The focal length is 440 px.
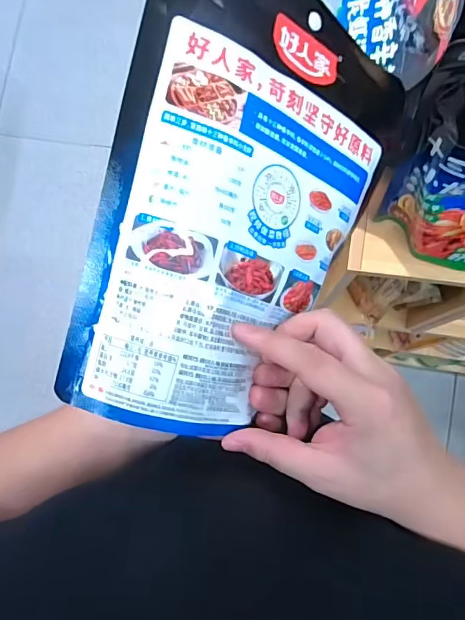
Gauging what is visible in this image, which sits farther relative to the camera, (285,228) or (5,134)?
(5,134)

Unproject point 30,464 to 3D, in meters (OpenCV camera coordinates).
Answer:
(-0.150, 0.114, 0.313)

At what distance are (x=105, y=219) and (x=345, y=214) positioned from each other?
6.01 inches

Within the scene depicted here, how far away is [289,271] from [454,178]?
22.6 centimetres

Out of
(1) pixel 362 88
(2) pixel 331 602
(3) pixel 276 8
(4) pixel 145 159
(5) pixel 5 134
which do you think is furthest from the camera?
(5) pixel 5 134

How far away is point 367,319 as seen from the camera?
861 mm

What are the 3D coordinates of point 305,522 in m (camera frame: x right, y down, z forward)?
(0.059, 0.174, 0.353)

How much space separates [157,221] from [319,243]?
10.6cm

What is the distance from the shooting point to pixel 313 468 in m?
0.254

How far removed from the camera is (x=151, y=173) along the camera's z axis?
22.8 cm

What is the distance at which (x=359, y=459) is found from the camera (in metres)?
0.245

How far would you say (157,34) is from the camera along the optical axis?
8.81 inches

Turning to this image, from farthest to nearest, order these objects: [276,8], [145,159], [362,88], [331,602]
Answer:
1. [331,602]
2. [362,88]
3. [276,8]
4. [145,159]

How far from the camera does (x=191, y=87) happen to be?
23.1 centimetres

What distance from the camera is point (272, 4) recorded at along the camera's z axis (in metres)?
0.254

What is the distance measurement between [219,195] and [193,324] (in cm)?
6.8

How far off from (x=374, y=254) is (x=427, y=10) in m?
0.245

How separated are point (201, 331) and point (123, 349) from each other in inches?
1.68

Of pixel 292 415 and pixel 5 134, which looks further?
pixel 5 134

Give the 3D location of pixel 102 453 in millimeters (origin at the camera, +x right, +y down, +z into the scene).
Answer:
(-96, 106, 315)

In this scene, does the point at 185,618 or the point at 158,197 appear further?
the point at 185,618

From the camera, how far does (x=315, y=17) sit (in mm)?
268

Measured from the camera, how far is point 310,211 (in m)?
0.273
